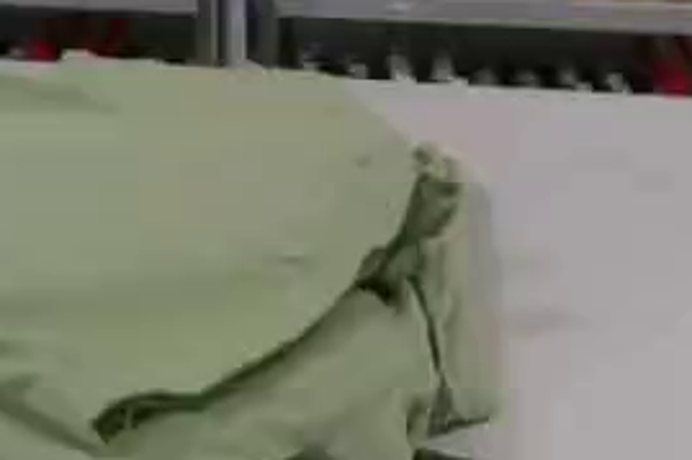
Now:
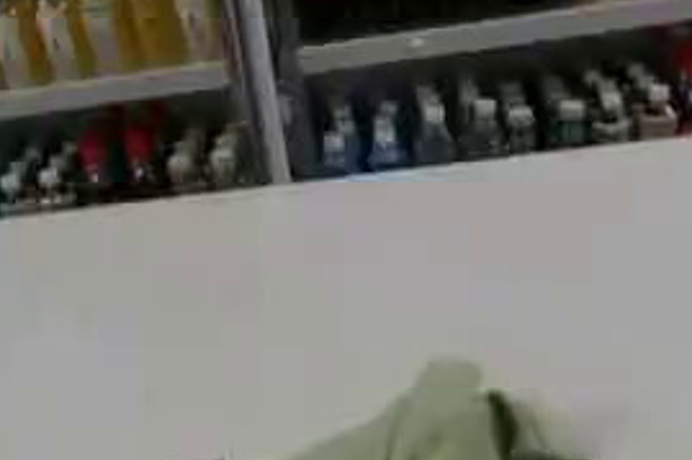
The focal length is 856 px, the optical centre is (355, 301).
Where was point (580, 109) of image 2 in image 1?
hidden
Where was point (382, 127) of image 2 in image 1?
hidden
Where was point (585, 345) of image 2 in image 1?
[532, 252]
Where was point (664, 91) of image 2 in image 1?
hidden
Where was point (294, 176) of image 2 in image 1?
hidden
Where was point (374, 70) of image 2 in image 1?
[350, 27]
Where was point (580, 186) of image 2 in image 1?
[548, 119]
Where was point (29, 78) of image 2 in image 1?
out of view
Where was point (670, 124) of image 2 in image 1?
hidden
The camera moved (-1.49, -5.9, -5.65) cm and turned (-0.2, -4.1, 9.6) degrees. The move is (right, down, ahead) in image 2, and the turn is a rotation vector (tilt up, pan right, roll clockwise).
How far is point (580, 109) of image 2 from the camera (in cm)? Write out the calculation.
Match in image 1: hidden, so can't triangulate
Depth by eye ≈ 134.5 cm
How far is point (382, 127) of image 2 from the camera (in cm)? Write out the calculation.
Match in image 1: hidden, so can't triangulate
Depth by eye ≈ 141.1 cm
